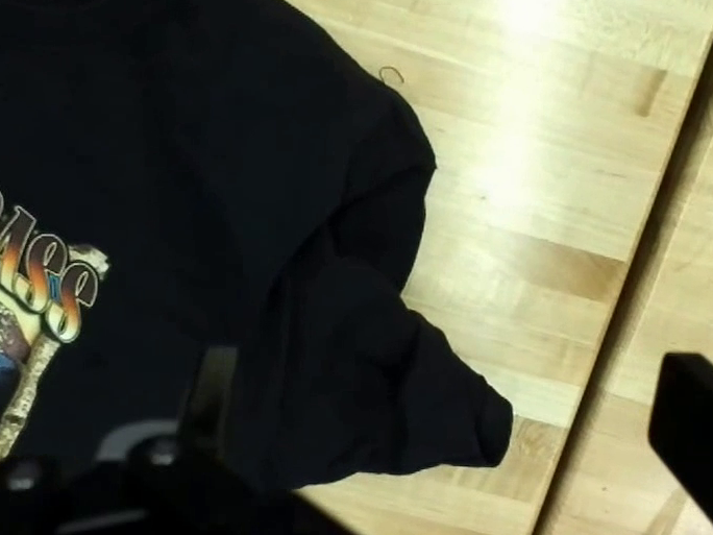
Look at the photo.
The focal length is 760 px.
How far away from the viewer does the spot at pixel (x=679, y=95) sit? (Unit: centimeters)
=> around 43.6 centimeters
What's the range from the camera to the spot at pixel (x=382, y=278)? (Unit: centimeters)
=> around 41.3 centimeters
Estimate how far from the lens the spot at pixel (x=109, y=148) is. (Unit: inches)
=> around 16.2 inches
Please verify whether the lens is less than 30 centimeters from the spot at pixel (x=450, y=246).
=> no
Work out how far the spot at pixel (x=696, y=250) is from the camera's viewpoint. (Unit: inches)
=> around 17.8 inches
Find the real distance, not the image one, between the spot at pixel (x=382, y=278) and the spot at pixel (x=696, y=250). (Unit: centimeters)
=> around 18.6 centimeters
